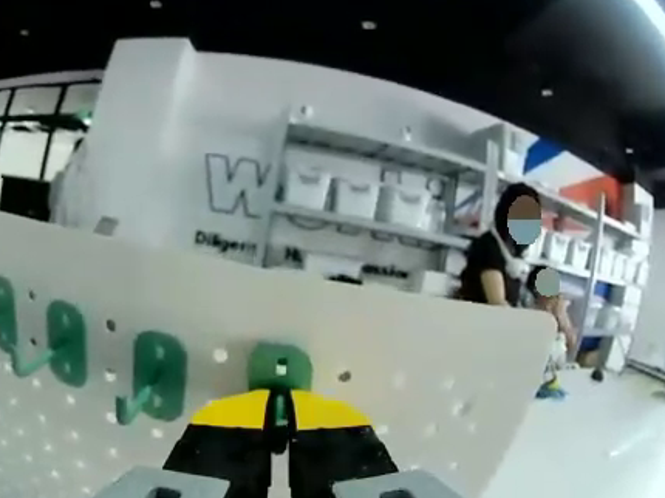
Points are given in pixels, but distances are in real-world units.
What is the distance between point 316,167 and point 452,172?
3.650 ft

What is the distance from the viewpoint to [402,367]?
13.3cm

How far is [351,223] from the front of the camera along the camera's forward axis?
6.744 feet

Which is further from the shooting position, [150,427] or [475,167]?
[475,167]

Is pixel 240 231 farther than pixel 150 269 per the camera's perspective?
Yes

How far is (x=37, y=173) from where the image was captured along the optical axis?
2.50 metres

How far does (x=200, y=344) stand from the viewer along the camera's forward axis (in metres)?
0.12

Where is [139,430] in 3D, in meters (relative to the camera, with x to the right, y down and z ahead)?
(-0.089, 0.091, 0.121)

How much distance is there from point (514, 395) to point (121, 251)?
0.668 ft

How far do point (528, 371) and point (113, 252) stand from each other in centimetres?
20.9

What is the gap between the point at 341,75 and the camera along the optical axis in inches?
98.64

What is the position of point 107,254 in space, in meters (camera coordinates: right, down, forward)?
(-0.093, 0.003, 0.114)

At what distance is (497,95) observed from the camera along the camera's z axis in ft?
8.23

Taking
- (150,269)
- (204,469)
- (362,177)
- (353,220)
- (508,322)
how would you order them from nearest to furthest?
1. (204,469)
2. (150,269)
3. (508,322)
4. (353,220)
5. (362,177)

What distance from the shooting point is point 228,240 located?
96.69 inches

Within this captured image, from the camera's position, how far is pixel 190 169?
2.37m

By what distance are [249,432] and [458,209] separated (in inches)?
114.29

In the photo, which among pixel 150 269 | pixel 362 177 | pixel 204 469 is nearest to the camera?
pixel 204 469

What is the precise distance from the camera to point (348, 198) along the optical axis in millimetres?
2030

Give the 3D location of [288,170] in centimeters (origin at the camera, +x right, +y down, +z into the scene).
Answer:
(-26.3, -47.8, 195.6)

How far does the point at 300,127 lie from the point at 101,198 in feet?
5.39

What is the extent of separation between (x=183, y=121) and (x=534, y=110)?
3234mm

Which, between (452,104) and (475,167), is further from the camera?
(452,104)
